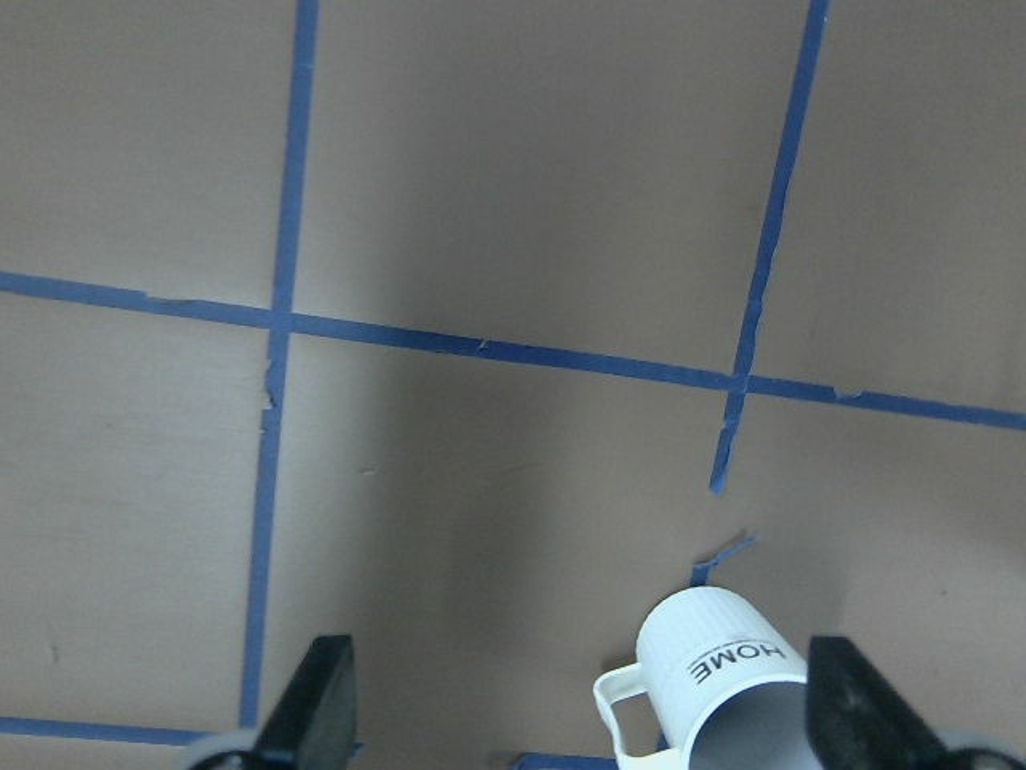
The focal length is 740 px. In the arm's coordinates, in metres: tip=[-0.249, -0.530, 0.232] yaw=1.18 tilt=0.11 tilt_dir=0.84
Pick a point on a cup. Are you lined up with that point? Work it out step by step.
Cup: pixel (722, 677)
Going straight down, the gripper lands at: (496, 431)
Offset right in the image: about 0.095 m
Offset up in the image: about -0.102 m
Image right, in the arm's axes = (cos(yaw), sin(yaw)) = (cos(1.18), sin(1.18)) = (0.381, 0.925)
Image up, in the arm's axes = (-sin(yaw), cos(yaw)) = (-0.925, 0.381)
Move = offset right * image right + offset up * image up = 0.095 * (0.381, 0.925) + (-0.102) * (-0.925, 0.381) = (0.131, 0.049) m
Target = tip + move = (-0.249, -0.530) + (0.131, 0.049) = (-0.118, -0.481) m
Length of the move = sqrt(0.131^2 + 0.049^2) = 0.140 m
Lined up (within 0.02 m)? 0.140 >= 0.02, so no
